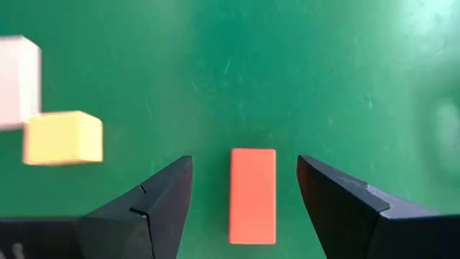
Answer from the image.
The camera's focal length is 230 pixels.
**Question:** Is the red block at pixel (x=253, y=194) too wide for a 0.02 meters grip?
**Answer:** yes

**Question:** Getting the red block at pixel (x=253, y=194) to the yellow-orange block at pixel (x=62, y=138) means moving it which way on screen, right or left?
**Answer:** left

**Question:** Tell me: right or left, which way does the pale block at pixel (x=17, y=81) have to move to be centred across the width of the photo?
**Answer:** right

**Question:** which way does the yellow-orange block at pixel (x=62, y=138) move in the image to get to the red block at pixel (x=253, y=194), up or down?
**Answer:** down

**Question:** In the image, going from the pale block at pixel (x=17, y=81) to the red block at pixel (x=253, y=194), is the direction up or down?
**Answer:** down

